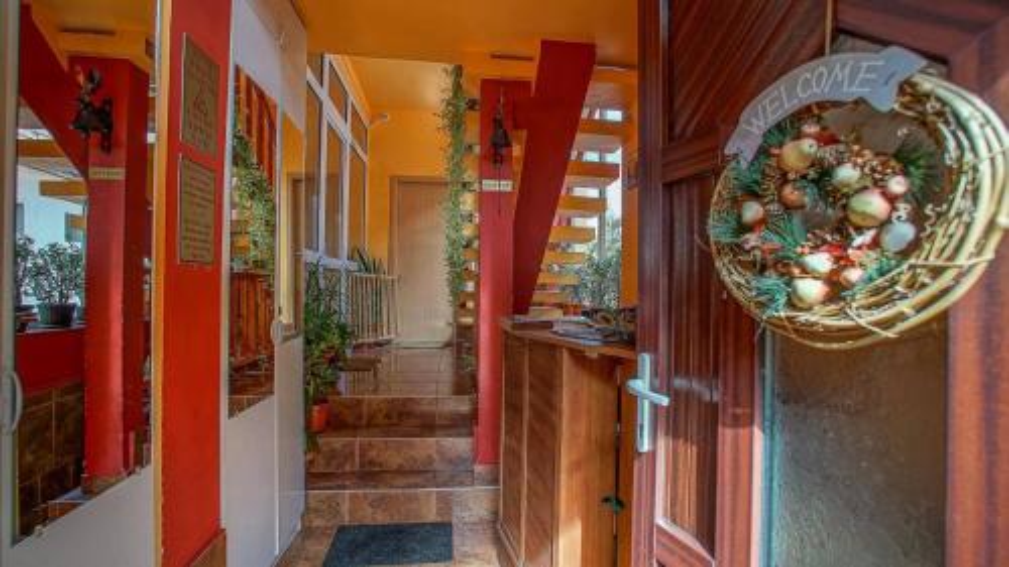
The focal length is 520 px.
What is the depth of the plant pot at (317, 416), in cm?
347.1
